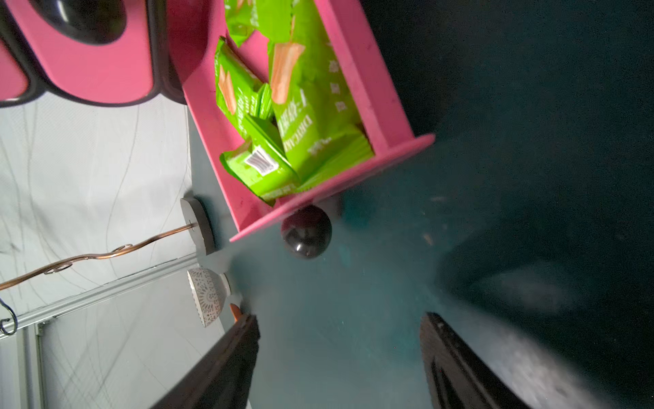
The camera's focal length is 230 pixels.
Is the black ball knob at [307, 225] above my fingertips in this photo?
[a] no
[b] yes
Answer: [b] yes
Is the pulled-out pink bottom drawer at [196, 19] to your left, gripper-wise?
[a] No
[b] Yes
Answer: [b] Yes
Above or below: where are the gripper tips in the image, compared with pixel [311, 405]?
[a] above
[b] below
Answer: [a] above
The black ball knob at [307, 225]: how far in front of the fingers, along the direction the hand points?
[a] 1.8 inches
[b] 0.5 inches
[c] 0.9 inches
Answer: [a] 1.8 inches
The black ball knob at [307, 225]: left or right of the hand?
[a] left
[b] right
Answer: [a] left
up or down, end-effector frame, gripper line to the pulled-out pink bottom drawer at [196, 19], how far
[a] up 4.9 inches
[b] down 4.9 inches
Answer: [a] up 4.9 inches
